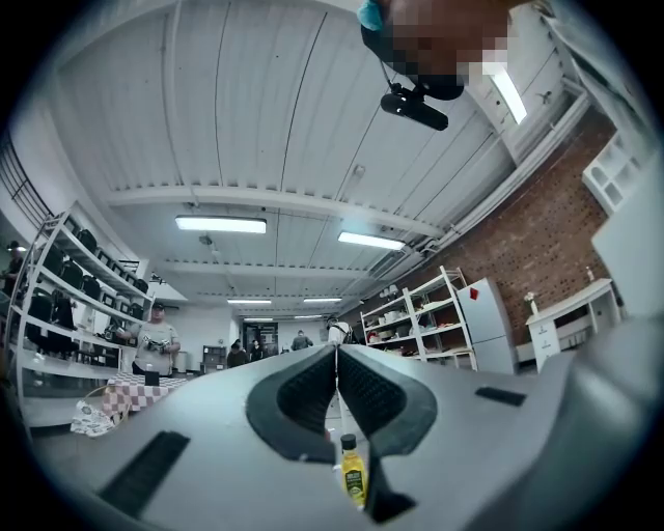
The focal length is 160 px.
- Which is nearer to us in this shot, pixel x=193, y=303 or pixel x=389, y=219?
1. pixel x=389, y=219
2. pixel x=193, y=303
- 1.
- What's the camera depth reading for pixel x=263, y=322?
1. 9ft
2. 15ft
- 2.
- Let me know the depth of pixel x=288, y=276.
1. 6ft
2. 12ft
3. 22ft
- 2.
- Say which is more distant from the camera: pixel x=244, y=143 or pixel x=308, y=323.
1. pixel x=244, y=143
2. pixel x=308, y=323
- 2.
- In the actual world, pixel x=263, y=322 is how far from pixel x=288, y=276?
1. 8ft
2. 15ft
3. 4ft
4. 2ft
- 1.
